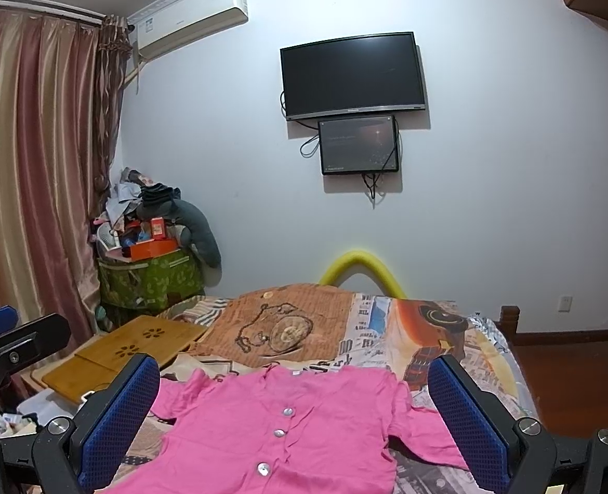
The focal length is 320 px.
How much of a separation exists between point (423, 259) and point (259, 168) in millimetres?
1038

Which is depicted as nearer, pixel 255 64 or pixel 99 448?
pixel 99 448

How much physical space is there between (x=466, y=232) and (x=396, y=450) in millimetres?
1395

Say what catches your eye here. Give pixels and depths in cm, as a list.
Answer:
- air conditioner (193,19): 157.1 cm
- patterned bedspread (437,336): 75.2 cm
- green storage box (151,276): 160.7 cm

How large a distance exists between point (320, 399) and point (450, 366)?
432 mm

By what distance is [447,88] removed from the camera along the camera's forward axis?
4.563ft

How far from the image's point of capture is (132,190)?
188.8 centimetres

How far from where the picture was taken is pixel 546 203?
1335 millimetres

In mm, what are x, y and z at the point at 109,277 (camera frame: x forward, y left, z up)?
(1709, 1193, -168)

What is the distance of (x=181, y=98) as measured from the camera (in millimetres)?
1860

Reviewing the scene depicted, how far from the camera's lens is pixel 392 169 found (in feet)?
4.934

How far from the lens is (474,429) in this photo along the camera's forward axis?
0.075 metres

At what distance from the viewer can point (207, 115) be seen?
1829 millimetres

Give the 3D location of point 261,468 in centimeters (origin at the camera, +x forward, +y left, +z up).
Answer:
(30.6, 4.7, -25.5)

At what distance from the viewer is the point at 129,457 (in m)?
0.343

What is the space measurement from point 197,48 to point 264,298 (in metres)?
1.763

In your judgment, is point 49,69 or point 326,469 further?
point 49,69

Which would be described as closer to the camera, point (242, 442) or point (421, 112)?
point (242, 442)
